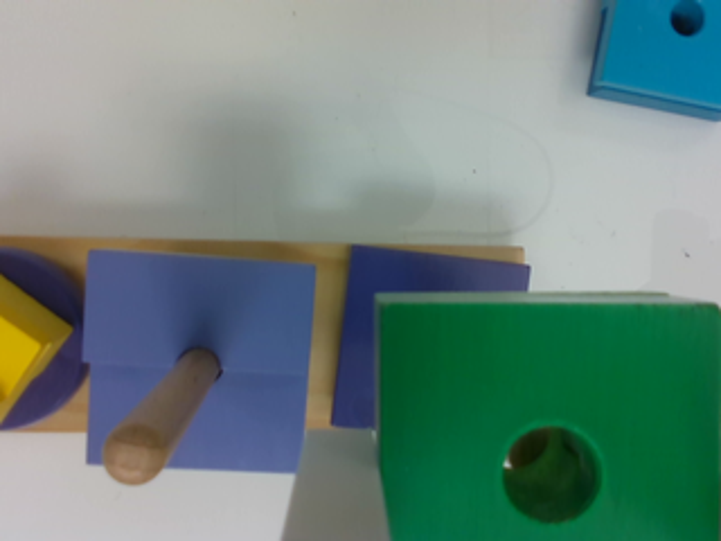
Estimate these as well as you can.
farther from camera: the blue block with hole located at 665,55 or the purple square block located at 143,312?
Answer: The blue block with hole.
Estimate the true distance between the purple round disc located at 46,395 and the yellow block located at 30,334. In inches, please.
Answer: 1.7 in.
